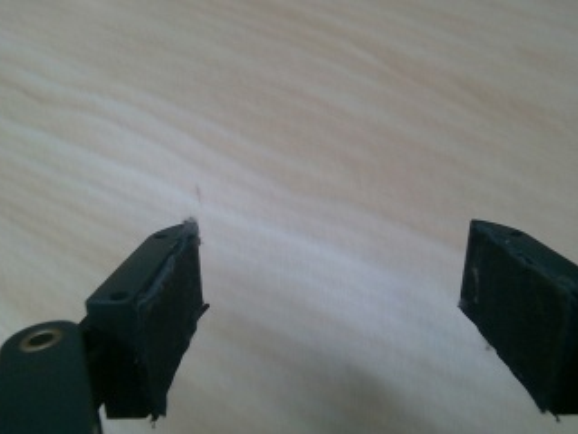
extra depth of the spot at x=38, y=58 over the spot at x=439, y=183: 0.032 meters
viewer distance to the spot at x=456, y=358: 0.135 meters
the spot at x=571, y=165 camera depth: 0.188 meters
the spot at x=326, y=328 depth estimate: 0.139 meters
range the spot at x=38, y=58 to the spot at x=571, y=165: 0.278 meters
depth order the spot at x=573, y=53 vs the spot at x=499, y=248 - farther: The spot at x=573, y=53
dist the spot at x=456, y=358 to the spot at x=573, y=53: 0.220 meters
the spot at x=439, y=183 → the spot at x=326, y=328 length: 0.087 meters
